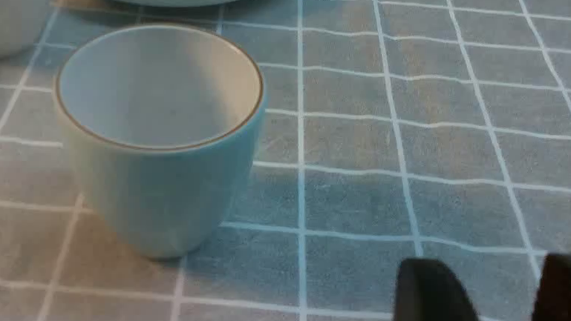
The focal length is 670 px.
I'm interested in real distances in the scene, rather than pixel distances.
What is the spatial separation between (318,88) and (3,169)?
165 mm

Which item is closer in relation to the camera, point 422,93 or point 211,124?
point 211,124

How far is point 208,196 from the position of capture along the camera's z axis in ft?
0.78

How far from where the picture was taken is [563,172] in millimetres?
339

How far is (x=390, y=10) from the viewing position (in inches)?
16.95

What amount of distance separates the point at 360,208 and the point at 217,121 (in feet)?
0.26

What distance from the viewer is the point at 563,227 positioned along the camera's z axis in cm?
31.2

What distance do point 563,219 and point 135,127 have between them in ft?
0.65

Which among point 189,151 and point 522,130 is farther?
point 522,130

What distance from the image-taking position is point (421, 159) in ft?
1.10

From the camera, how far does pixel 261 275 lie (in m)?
0.28

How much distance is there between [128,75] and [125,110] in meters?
0.02

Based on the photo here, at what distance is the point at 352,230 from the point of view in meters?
0.30

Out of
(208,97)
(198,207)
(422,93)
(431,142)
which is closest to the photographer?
(198,207)

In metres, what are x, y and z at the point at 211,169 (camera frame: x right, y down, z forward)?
(-0.025, 0.003, 0.226)

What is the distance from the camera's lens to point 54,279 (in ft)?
0.86

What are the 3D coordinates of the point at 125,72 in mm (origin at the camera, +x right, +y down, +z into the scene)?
(-63, -35, 264)

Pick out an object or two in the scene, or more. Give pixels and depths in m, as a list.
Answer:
- cup [161,127]: 0.290 m
